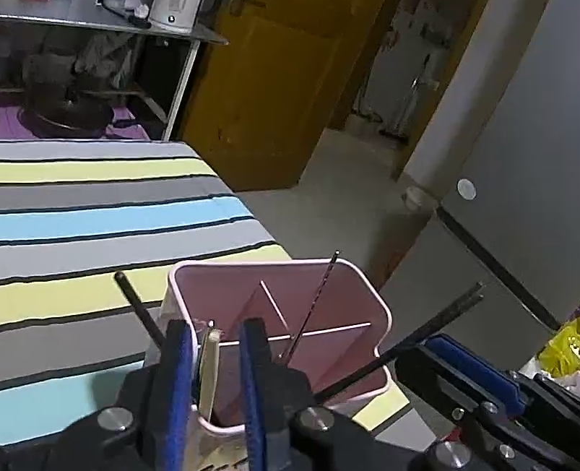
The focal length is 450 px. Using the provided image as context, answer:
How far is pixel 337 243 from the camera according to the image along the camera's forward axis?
6.711ft

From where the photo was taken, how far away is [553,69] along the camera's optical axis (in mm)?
897

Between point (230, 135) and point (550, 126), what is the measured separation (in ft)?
4.002

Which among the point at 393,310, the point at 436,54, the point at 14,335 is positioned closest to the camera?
the point at 14,335

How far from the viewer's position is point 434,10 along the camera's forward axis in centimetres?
338.3

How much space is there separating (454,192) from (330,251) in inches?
34.81

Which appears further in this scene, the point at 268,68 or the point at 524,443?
the point at 268,68

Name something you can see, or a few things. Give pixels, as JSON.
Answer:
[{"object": "pale wooden stick", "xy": [209, 371]}]

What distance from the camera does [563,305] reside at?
3.097ft

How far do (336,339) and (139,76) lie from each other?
1.549 metres

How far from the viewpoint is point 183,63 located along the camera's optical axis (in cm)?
132.5

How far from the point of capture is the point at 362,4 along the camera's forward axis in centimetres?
173.9

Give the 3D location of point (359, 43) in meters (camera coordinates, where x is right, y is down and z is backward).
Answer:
(0.345, -0.872, -1.912)

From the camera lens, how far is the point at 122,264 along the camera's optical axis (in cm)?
41.9

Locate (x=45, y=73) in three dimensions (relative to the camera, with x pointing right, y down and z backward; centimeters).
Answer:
(-80.6, -54.8, -126.0)

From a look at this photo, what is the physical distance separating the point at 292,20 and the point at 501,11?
5.485 feet

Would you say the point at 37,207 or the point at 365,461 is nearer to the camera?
the point at 365,461

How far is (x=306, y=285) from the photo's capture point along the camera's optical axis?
31.9cm
